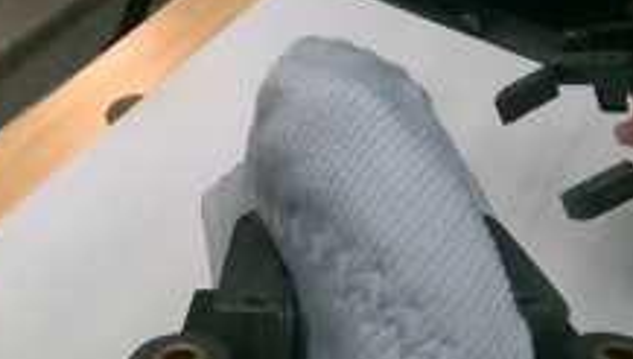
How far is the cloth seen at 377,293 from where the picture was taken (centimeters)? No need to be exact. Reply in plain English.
Roughly 7 centimeters.
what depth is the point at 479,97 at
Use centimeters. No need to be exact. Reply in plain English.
Looks like 58 centimeters.
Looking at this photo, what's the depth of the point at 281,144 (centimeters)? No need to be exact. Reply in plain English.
Its depth is about 9 centimeters.
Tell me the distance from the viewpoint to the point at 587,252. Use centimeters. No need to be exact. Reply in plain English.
Somewhere near 48 centimeters.
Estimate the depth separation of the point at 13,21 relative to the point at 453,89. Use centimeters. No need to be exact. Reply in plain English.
Approximately 104 centimeters.
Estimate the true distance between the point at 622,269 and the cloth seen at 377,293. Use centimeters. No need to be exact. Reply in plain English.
I get 45 centimeters.
